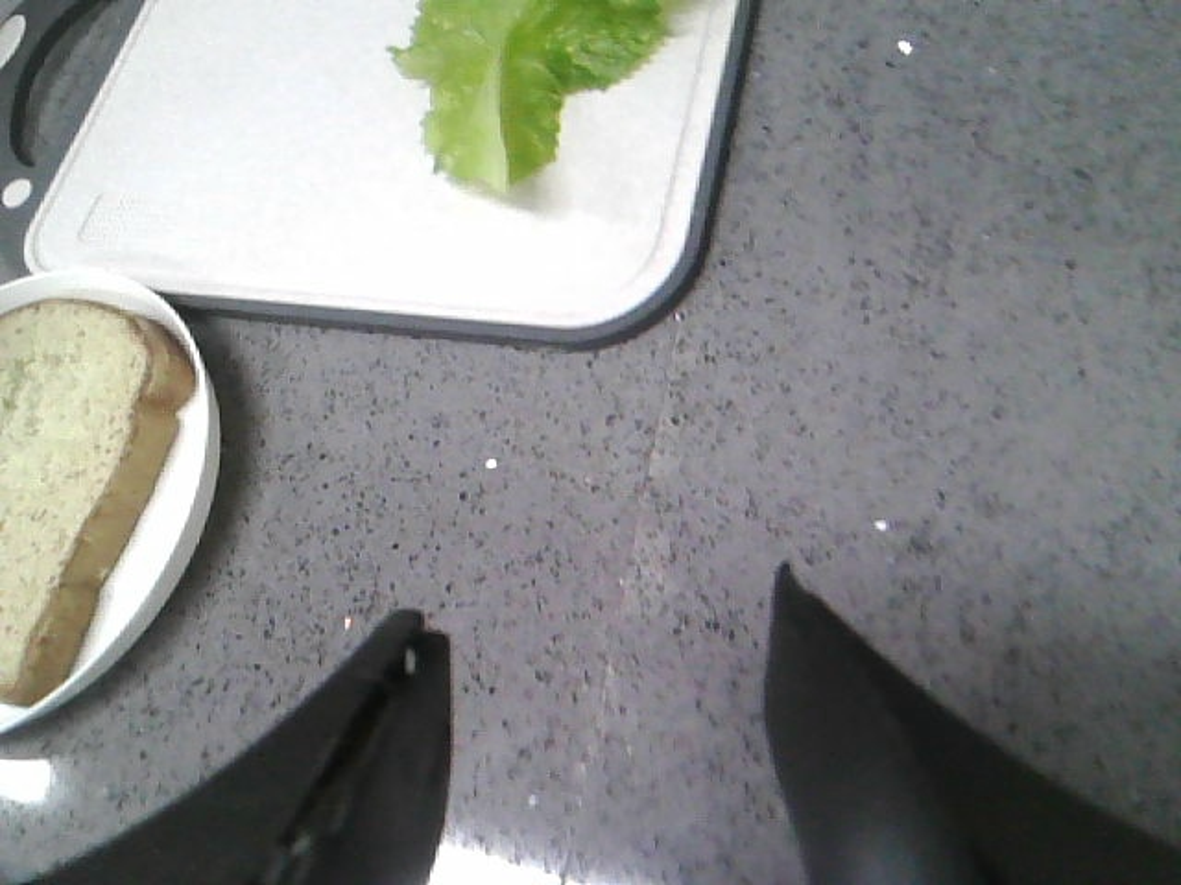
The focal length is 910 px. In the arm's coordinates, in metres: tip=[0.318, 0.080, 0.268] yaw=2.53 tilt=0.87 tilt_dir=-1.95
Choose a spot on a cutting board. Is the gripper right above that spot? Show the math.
Cutting board: at (334, 205)
Spot straight below the gripper: (759, 788)
Offset right in the picture ≈ -0.146 m
Offset up in the picture ≈ 0.224 m
Picture right, in the arm's axes = (cos(yaw), sin(yaw)) = (cos(2.53), sin(2.53)) = (-0.819, 0.574)
Picture up, in the arm's axes = (-sin(yaw), cos(yaw)) = (-0.574, -0.819)
Move = offset right * picture right + offset up * picture up = -0.146 * (-0.819, 0.574) + 0.224 * (-0.574, -0.819) = (-0.009, -0.267) m
New position = tip + move = (0.318, 0.080) + (-0.009, -0.267) = (0.309, -0.187) m
Distance to move = sqrt((-0.009)^2 + (-0.267)^2) = 0.267 m
Lined up (within 0.02 m)? 0.267 >= 0.02, so no
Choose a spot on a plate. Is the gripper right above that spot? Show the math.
Plate: at (187, 480)
Spot straight below the gripper: (759, 788)
Offset right in the picture ≈ -0.190 m
Offset up in the picture ≈ 0.109 m
Picture right, in the arm's axes = (cos(yaw), sin(yaw)) = (cos(2.53), sin(2.53)) = (-0.819, 0.574)
Picture up, in the arm's axes = (-sin(yaw), cos(yaw)) = (-0.574, -0.819)
Move = offset right * picture right + offset up * picture up = -0.190 * (-0.819, 0.574) + 0.109 * (-0.574, -0.819) = (0.093, -0.198) m
New position = tip + move = (0.318, 0.080) + (0.093, -0.198) = (0.411, -0.118) m
Distance to move = sqrt(0.093^2 + (-0.198)^2) = 0.219 m
Lined up (within 0.02 m)? 0.219 >= 0.02, so no
